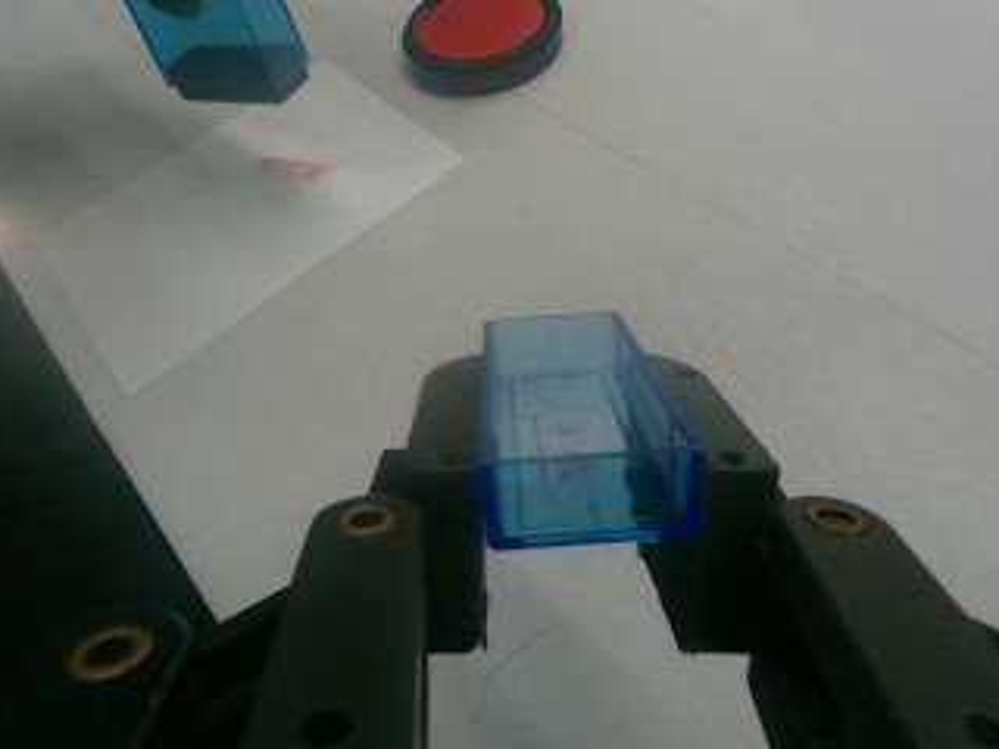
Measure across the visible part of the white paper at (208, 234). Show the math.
Actual size ≈ 14.7 cm
Edge pixels: (81, 320), (395, 110)
Size in pixels = √((395 - 81)² + (320 - 110)²) = 378 px
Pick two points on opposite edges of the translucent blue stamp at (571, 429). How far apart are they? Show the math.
Actual size ≈ 2.5 cm
Edge pixels: (483, 434), (692, 424)
Size in pixels = √((692 - 483)² + (434 - 424)²) = 209 px
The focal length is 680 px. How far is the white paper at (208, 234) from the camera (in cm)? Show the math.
Depth = focal length · actual size / size in pixels = 680 · 14.7 / 378 = 26.4 cm
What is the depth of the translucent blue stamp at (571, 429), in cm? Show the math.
Depth = focal length · actual size / size in pixels = 680 · 2.5 / 209 = 8.1 cm
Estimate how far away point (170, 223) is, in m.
0.27
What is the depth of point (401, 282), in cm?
23.3
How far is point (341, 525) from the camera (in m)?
0.07
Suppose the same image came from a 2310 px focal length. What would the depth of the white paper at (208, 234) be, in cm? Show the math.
Depth = focal length · actual size / size in pixels = 2310 · 14.7 / 378 = 89.8 cm
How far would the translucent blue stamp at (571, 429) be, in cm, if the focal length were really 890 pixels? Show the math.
Depth = focal length · actual size / size in pixels = 890 · 2.5 / 209 = 10.6 cm
